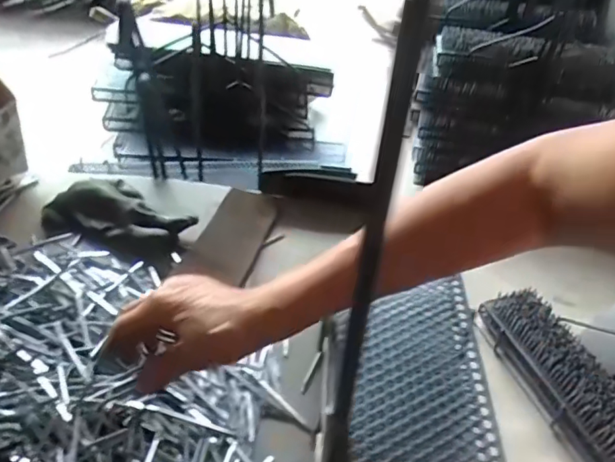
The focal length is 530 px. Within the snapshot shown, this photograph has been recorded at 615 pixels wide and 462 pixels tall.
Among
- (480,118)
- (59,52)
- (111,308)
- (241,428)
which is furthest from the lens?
(59,52)

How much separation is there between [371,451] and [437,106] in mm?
1385

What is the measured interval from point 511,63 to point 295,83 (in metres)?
0.65

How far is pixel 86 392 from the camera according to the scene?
49.2 cm

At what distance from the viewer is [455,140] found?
65.56 inches

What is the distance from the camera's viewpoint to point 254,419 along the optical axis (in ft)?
1.70

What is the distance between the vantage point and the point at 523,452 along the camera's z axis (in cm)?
108.5

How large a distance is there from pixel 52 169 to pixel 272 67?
92.4 centimetres

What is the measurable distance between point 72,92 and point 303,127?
109.3 cm

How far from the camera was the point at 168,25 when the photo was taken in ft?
4.72

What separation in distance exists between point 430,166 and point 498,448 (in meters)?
1.35

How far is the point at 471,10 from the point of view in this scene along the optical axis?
182.4cm

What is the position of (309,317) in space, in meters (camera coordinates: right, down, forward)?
(0.001, 0.064, 0.386)

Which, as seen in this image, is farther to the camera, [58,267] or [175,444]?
[58,267]

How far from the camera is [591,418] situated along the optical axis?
1.02 metres

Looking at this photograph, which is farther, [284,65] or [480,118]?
[480,118]

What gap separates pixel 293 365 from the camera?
566 millimetres

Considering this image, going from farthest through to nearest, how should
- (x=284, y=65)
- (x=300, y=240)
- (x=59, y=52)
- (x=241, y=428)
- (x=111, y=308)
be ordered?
(x=59, y=52) → (x=284, y=65) → (x=300, y=240) → (x=111, y=308) → (x=241, y=428)

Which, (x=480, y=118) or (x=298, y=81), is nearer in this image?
(x=298, y=81)

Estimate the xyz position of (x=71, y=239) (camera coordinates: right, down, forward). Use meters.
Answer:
(-0.306, 0.011, 0.683)

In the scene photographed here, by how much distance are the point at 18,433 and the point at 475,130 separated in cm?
149.5

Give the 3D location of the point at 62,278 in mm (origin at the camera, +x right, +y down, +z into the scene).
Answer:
(-286, 56, 616)

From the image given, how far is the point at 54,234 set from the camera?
694 mm
